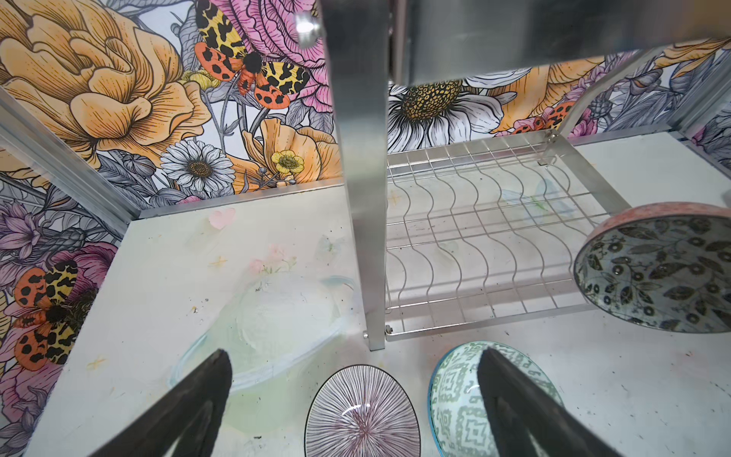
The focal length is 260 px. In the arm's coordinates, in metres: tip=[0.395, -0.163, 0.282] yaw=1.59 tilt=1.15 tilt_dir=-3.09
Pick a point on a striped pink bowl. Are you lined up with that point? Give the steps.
Striped pink bowl: pixel (361, 415)
Spot straight below the gripper: (372, 418)
Error right in the picture ≈ -0.013 m
Error up in the picture ≈ 0.002 m
Picture right, in the arm's axes = (cos(yaw), sin(yaw)) = (cos(1.59), sin(1.59)) = (-0.019, 1.000)
Picture up, in the arm's axes = (-sin(yaw), cos(yaw)) = (-1.000, -0.019)
Move = error right × picture right + error up × picture up = -0.013 × (-0.019, 1.000) + 0.002 × (-1.000, -0.019) = (-0.002, -0.013) m
Goal = tip + move = (0.395, -0.163) + (-0.002, -0.013) = (0.393, -0.176) m
Distance to move = √((-0.002)² + (-0.013)²) = 0.013 m
Lined up (within 0.02 m)? 0.013 < 0.02, so yes
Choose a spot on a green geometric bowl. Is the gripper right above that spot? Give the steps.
Green geometric bowl: pixel (458, 407)
Spot straight below the gripper: (372, 418)
Error right in the picture ≈ 0.096 m
Error up in the picture ≈ 0.007 m
Picture right, in the arm's axes = (cos(yaw), sin(yaw)) = (cos(1.59), sin(1.59)) = (-0.019, 1.000)
Picture up, in the arm's axes = (-sin(yaw), cos(yaw)) = (-1.000, -0.019)
Move = error right × picture right + error up × picture up = 0.096 × (-0.019, 1.000) + 0.007 × (-1.000, -0.019) = (-0.009, 0.096) m
Goal = tip + move = (0.395, -0.163) + (-0.009, 0.096) = (0.386, -0.067) m
Distance to move = √((-0.009)² + 0.096²) = 0.096 m
Lined up (within 0.02 m)? 0.096 ≥ 0.02, so no
